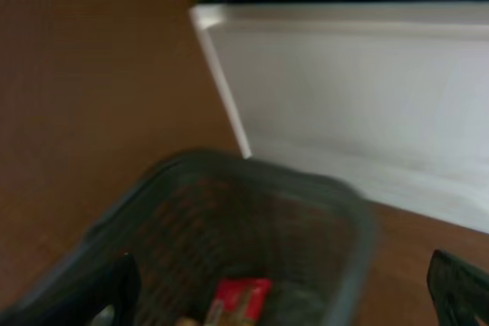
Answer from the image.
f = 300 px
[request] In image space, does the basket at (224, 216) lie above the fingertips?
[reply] yes
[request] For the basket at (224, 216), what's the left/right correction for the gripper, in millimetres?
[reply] left: 107 millimetres
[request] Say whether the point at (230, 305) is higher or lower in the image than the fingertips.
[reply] lower
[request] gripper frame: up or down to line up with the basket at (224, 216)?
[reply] down
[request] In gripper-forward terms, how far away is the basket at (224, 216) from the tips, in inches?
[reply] approximately 13.4 inches
